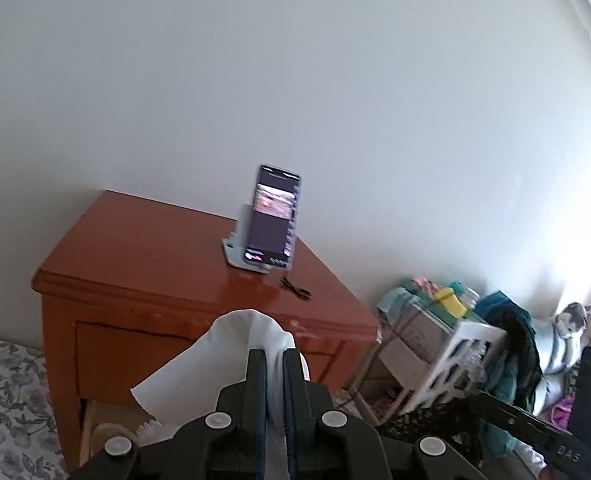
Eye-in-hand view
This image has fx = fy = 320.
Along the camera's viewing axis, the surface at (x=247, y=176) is 29in out.
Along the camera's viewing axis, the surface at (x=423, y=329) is 34in out.
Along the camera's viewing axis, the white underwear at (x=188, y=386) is 5in out.
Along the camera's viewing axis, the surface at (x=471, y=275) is 45in out.
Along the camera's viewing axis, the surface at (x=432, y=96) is 32in out.
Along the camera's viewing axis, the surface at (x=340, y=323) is 17in out.
